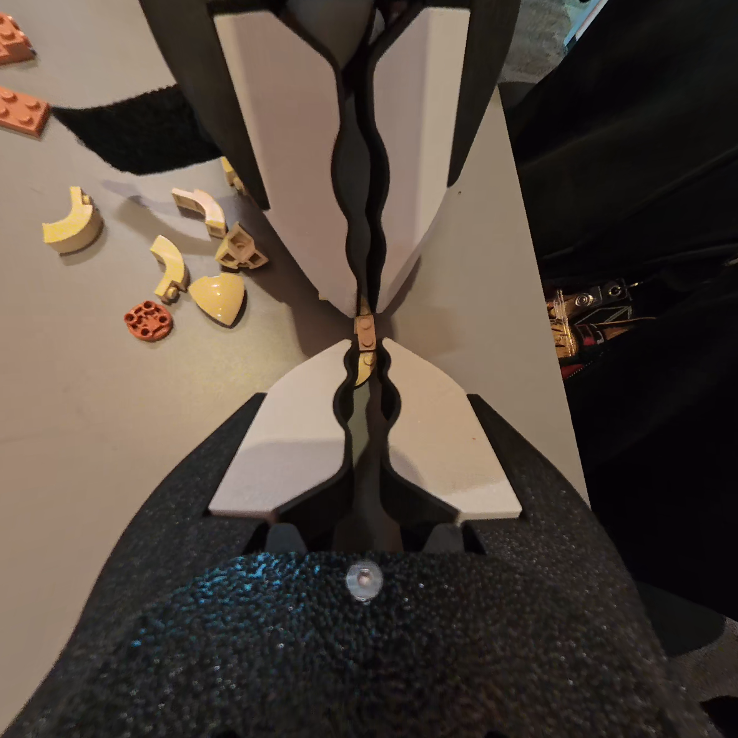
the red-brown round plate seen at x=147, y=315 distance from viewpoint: 12.7 cm
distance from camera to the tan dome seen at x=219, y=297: 13.0 cm
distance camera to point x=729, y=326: 13.5 cm
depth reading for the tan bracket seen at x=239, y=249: 14.0 cm
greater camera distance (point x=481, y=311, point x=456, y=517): point x=481, y=311
